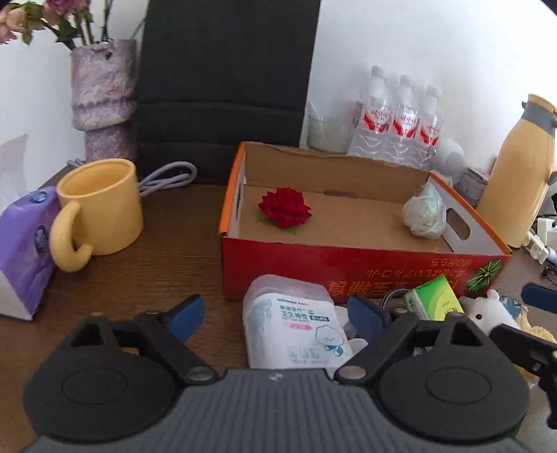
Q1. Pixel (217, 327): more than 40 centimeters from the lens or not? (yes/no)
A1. no

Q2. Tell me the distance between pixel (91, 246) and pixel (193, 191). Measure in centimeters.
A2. Straight line: 17.7 centimeters.

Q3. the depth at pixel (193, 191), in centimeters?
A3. Looks like 36.6 centimeters.

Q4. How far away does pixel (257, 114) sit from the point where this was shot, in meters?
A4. That's 0.341 meters.

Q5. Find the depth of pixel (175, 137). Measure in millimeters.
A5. That's 352 millimeters.

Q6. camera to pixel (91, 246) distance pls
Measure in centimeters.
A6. It's roughly 22.4 centimeters from the lens.

